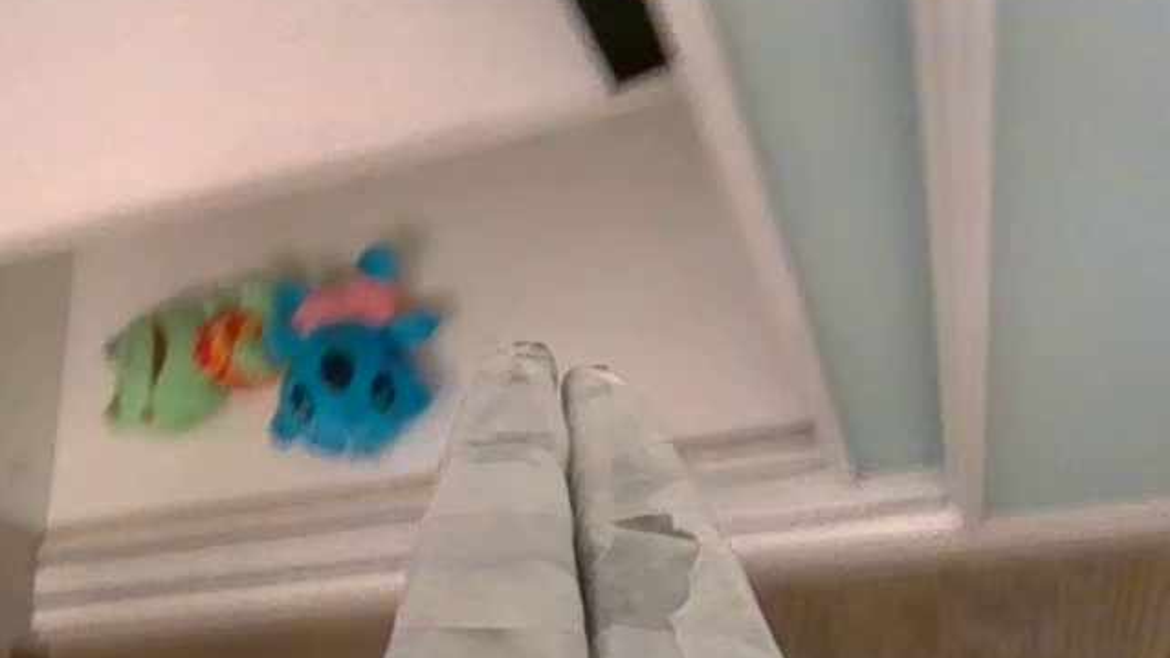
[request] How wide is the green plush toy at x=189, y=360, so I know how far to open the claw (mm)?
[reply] 143 millimetres.
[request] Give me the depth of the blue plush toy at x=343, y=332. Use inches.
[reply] 39.7 inches.
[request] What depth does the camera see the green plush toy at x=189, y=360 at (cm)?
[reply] 107.9 centimetres.
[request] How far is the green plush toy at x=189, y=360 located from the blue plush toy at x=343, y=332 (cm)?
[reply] 16.5 centimetres.
